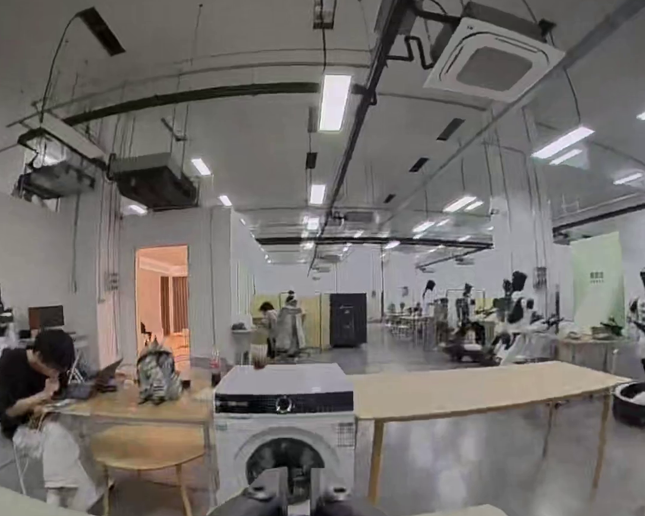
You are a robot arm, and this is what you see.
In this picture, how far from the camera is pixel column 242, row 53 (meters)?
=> It's 4.78 m away.
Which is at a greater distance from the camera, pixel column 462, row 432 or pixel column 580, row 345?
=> That's pixel column 580, row 345.
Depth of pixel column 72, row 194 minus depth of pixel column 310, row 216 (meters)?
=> I'd say -3.82 m.
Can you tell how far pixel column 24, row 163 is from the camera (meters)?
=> Approximately 4.43 m.
